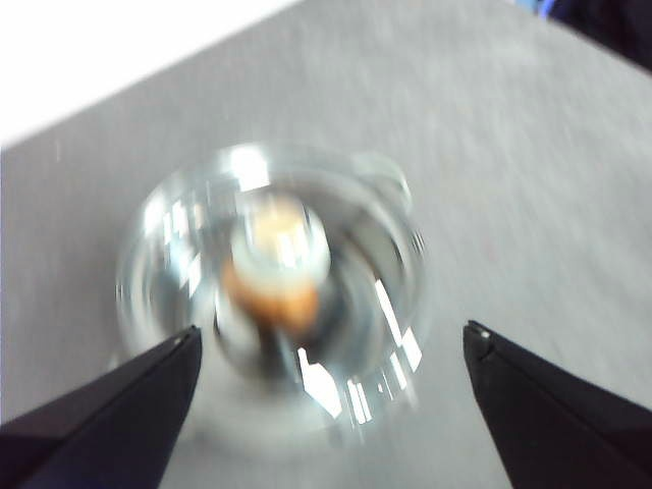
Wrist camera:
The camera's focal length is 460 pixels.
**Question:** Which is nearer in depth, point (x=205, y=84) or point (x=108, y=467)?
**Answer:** point (x=108, y=467)

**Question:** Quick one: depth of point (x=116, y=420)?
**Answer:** roughly 8.8 centimeters

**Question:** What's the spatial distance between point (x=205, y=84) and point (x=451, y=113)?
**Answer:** roughly 34.7 centimeters

